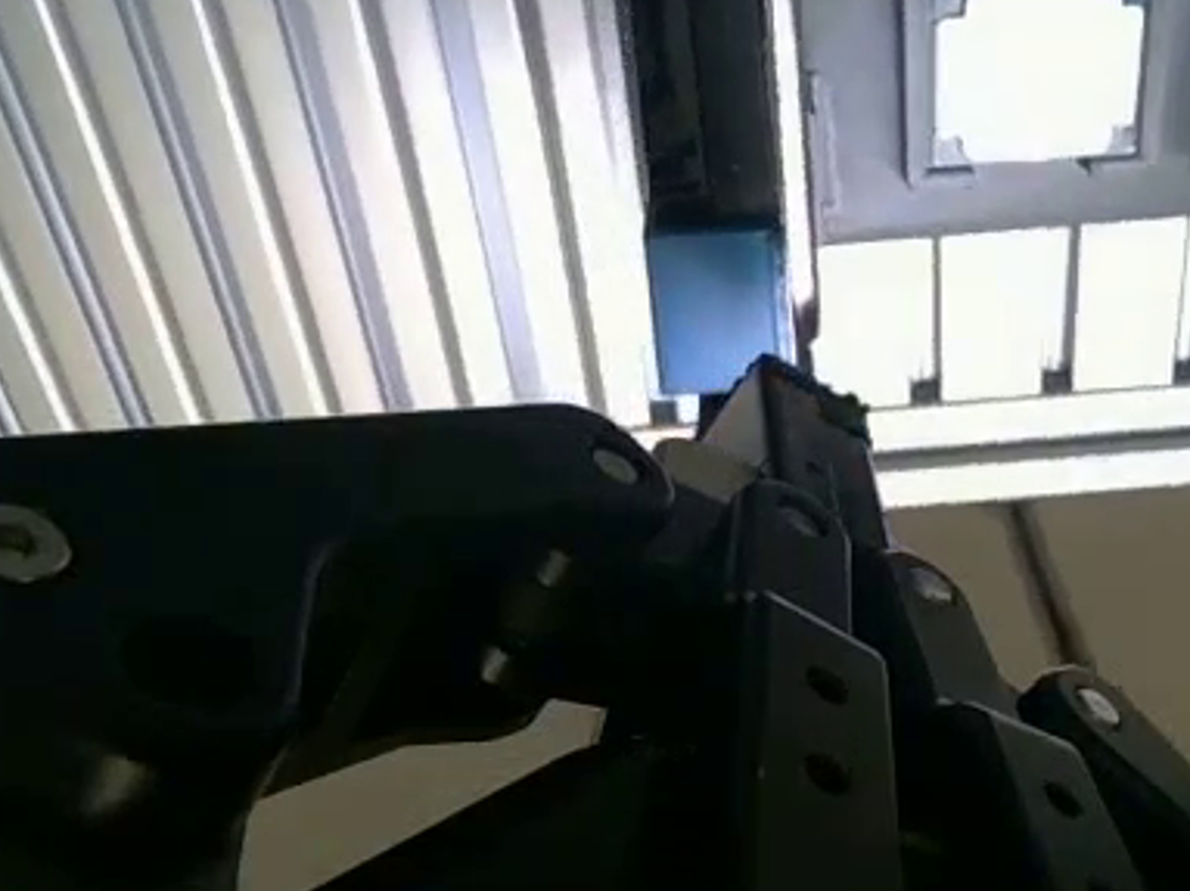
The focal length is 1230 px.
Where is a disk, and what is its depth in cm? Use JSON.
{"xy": [713, 302], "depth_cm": 18.3}
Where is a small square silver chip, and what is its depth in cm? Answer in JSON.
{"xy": [1036, 69], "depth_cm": 29.8}
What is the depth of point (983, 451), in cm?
38.4
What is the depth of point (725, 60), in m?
0.169
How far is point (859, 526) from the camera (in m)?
0.128
